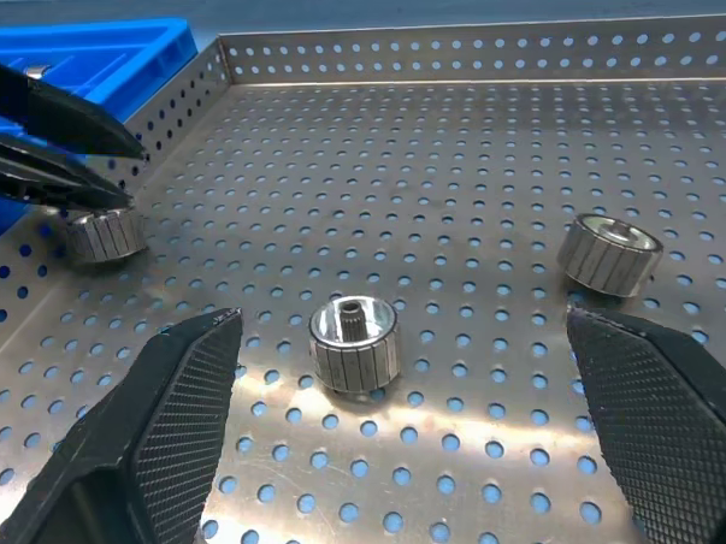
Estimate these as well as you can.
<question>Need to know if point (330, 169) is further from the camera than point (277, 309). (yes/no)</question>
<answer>Yes.</answer>
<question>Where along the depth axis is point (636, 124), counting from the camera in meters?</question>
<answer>0.322 m, roughly.</answer>
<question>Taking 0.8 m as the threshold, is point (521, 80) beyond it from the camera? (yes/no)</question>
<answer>No.</answer>
